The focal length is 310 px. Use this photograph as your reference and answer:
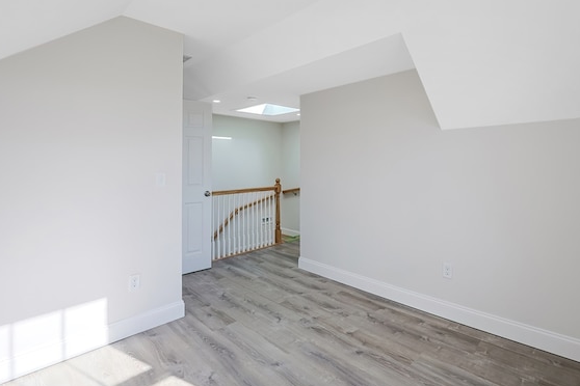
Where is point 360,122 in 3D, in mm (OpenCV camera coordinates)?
(748, -752, 3324)

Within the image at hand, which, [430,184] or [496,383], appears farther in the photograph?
[430,184]

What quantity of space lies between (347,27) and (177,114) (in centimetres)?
153

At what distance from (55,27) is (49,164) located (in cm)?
85

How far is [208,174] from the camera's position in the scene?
4.02m

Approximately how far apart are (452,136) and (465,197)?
1.72 ft

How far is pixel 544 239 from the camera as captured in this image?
2.29 metres

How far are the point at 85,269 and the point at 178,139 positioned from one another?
1.20m

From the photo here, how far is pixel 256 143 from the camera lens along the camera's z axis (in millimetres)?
6351

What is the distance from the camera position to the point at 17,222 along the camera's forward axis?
1.92 meters

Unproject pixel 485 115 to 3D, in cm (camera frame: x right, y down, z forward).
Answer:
(148, -59, 237)

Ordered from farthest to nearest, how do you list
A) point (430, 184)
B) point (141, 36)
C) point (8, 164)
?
point (430, 184)
point (141, 36)
point (8, 164)

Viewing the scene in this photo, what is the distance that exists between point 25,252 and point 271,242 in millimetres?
3658

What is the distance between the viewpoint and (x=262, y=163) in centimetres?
651

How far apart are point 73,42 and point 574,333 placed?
3957 millimetres

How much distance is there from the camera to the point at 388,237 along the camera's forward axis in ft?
10.4

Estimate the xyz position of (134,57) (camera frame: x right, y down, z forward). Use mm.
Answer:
(-1206, -1055, 2373)

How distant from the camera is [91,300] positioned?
2.25 meters

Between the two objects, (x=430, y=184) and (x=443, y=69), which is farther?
(x=430, y=184)

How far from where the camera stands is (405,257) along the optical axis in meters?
3.04

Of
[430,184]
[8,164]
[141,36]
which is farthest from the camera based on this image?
[430,184]

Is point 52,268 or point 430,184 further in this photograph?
point 430,184

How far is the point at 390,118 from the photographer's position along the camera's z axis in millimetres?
3059
